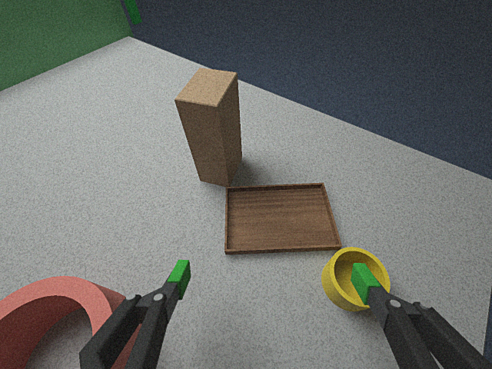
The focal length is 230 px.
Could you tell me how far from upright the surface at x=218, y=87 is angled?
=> 90°.
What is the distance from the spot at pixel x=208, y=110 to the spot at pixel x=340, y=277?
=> 0.18 meters.
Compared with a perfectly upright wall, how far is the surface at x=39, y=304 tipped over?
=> 0°.
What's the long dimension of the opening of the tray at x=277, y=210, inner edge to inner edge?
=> 0.10 meters.
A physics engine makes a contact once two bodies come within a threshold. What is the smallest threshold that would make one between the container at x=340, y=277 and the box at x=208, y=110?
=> 0.13 meters.
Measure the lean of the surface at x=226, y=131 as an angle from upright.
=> 0°.
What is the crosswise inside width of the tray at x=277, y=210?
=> 0.07 meters.
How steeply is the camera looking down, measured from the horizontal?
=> 54°.
